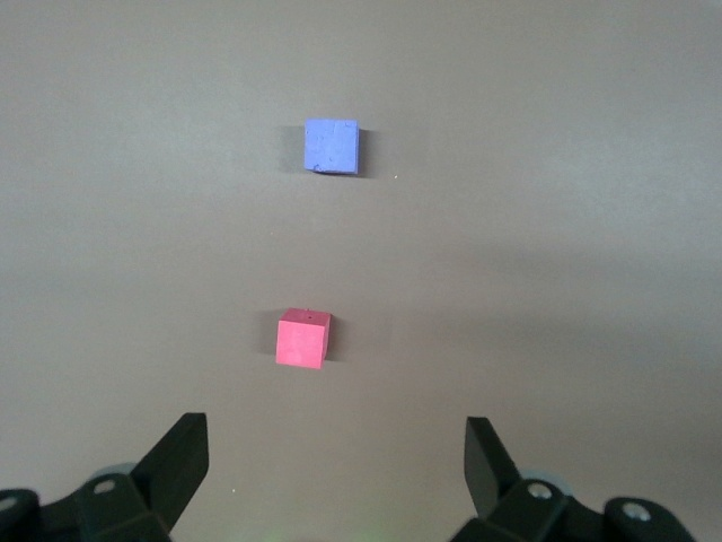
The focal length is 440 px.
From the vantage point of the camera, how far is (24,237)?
24.03 inches

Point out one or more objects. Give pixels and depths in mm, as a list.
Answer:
- pinkish-red cube (302,337): 561 mm
- purple-blue cube (333,146): 516 mm

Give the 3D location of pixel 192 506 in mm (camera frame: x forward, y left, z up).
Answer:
(681, 270, -362)

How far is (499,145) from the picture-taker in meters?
0.562

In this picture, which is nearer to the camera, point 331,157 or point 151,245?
point 331,157

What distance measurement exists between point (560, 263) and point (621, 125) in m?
0.188

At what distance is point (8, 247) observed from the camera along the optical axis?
0.614 metres

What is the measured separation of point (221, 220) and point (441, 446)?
451 millimetres

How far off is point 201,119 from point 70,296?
0.319m

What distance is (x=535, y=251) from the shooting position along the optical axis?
0.585 meters

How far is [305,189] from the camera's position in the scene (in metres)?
0.583

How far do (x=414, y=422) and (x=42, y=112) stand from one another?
66.5 centimetres

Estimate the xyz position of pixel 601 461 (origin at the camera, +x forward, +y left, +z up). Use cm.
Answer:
(63.5, -34.8, -27.2)

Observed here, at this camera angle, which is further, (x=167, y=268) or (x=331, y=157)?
(x=167, y=268)

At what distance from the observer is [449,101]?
55.4cm

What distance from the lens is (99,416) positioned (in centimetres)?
65.8

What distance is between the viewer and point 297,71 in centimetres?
55.5

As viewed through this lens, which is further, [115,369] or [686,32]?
[115,369]
